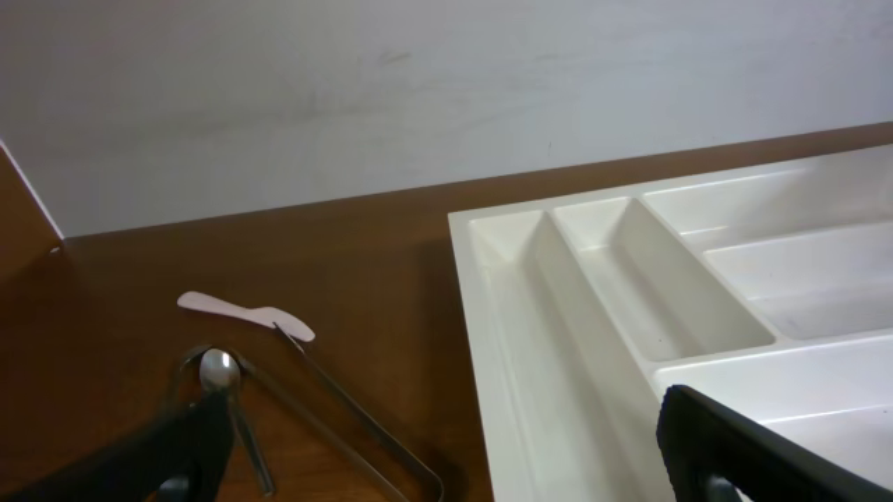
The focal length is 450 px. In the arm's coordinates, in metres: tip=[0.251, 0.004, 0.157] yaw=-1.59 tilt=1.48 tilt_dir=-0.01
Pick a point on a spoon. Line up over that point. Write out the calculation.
Spoon: at (218, 368)
Where the gripper would land: below the image
Offset right in the image ~ -0.195 m
Offset up in the image ~ 0.183 m
Image right, in the arm's axes = (cos(yaw), sin(yaw)) = (cos(-1.59), sin(-1.59)) = (-0.019, -1.000)
Image up, in the arm's axes = (-sin(yaw), cos(yaw)) = (1.000, -0.019)
Move = offset right * image right + offset up * image up = -0.195 * (-0.019, -1.000) + 0.183 * (1.000, -0.019) = (0.187, 0.192) m
Goal = tip + move = (0.251, 0.004) + (0.187, 0.192) = (0.438, 0.196) m
Length of the move = sqrt(0.187**2 + 0.192**2) = 0.268 m
Lined up before moving (within 0.02 m)? 0.268 >= 0.02, so no
